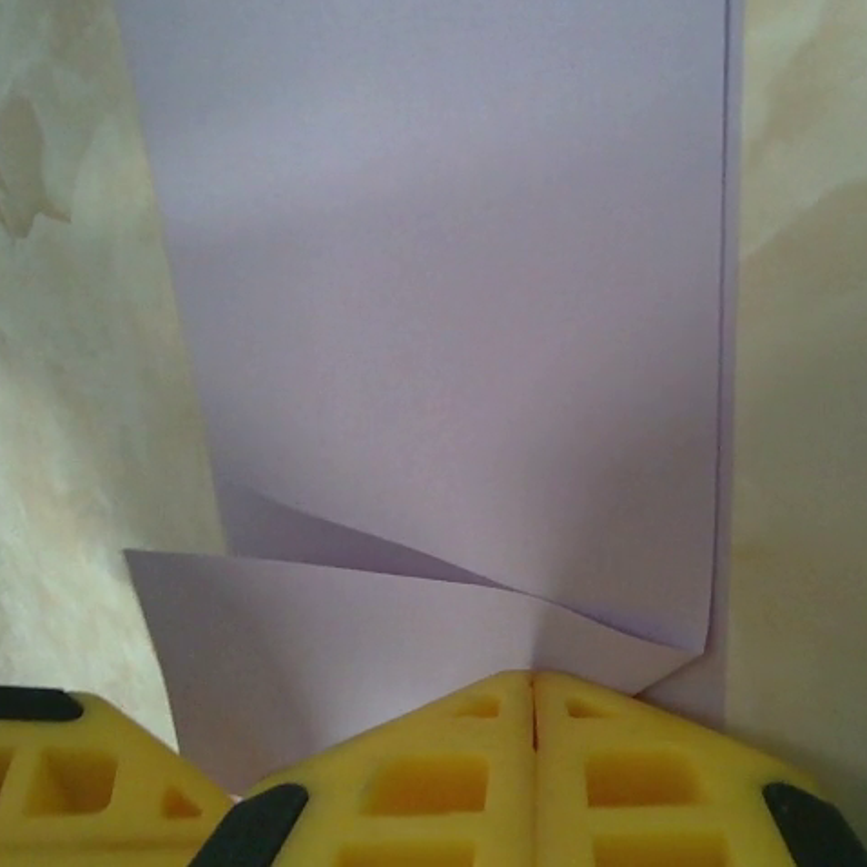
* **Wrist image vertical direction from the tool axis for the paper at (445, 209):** Up
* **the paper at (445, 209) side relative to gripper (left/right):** Left
